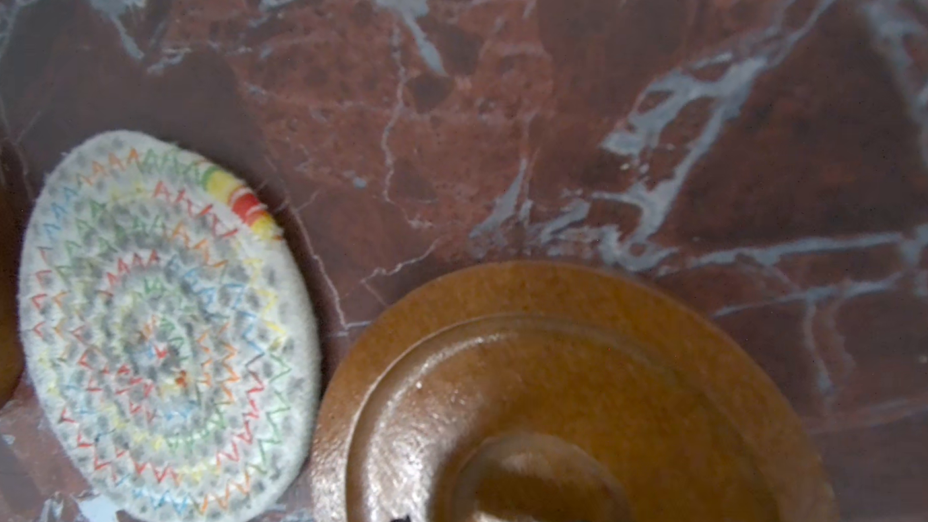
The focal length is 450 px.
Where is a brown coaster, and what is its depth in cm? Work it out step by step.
Location: (536, 399)
Endpoints: (311, 468), (822, 469)
Apparent size = √((822 − 311)² + (469 − 468)²) = 511 px
Physical size ≈ 10.5 cm
Distance from the camera = focal length × physical size ÷ apparent size = 450 × 10.5 ÷ 511 = 9.2 cm
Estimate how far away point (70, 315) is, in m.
0.133
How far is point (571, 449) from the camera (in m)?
0.093
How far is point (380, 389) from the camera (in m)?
0.101
